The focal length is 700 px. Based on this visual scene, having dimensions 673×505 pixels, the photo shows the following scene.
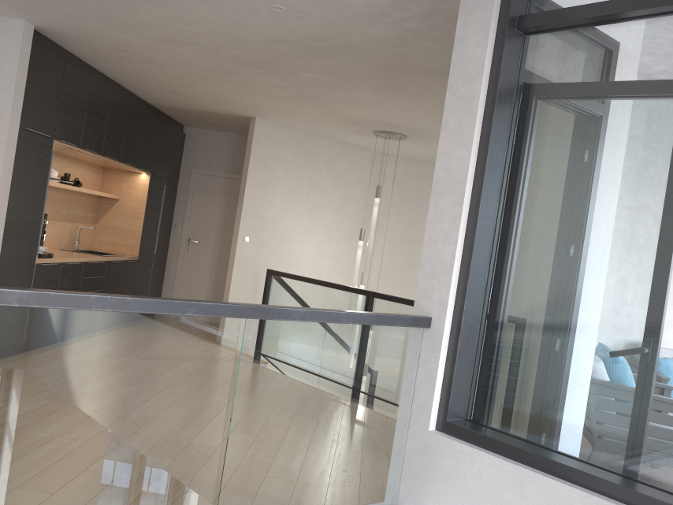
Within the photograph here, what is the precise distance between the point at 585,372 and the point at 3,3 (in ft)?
14.9

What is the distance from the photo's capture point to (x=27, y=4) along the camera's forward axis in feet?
15.9

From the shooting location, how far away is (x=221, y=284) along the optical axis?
32.2ft

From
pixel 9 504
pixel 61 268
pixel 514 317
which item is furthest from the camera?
pixel 61 268

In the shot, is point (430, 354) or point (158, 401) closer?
point (158, 401)

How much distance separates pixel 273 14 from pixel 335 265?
17.3 feet

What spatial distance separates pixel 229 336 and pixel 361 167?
7.04 meters

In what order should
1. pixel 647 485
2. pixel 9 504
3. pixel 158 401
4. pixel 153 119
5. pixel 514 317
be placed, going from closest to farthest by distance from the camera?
pixel 9 504 → pixel 158 401 → pixel 647 485 → pixel 514 317 → pixel 153 119

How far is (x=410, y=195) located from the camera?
9672mm

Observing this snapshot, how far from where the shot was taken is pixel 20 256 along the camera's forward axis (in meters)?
5.77

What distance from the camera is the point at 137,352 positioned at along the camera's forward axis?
2.28m

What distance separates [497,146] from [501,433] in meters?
1.27

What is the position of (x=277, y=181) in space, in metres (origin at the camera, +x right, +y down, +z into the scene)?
(-0.71, -0.86, 8.49)

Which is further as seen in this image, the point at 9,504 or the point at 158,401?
the point at 158,401

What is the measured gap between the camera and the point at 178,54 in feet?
18.6

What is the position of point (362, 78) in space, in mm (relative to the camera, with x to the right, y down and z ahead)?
(209, -1381, 5533)

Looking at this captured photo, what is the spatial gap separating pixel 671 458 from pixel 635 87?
4.65 feet

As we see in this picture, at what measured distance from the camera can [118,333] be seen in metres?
2.23

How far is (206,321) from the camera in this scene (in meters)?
2.44

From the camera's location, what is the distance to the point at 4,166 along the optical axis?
531 centimetres

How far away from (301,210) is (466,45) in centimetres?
567

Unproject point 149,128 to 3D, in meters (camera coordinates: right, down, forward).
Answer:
(-2.24, -1.48, 8.34)

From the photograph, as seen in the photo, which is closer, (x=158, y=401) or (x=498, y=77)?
(x=158, y=401)
